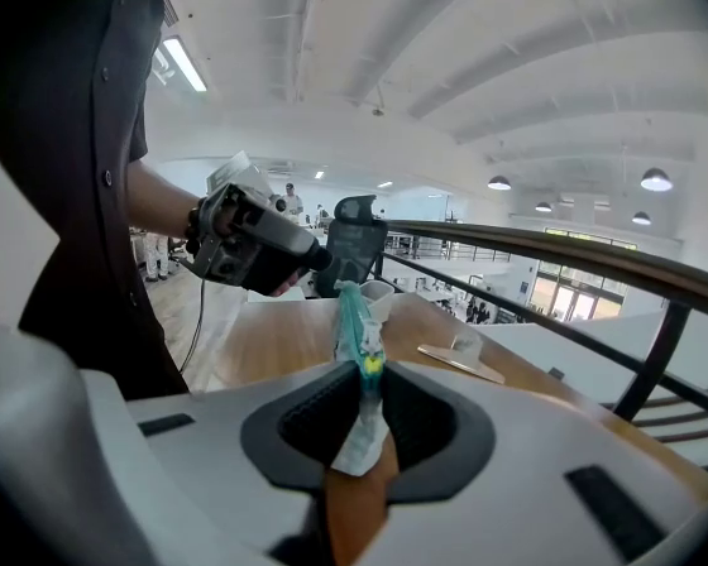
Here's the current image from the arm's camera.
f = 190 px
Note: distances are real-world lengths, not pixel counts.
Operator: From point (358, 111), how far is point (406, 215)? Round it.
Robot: ~3.1 m.
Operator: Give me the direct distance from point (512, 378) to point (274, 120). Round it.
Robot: ~4.8 m.
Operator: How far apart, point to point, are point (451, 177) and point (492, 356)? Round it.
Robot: ~5.7 m.
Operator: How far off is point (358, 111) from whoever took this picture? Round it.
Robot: ~3.2 m.
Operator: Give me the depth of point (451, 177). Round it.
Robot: ~4.4 m.
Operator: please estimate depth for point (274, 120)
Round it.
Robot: ~3.0 m.
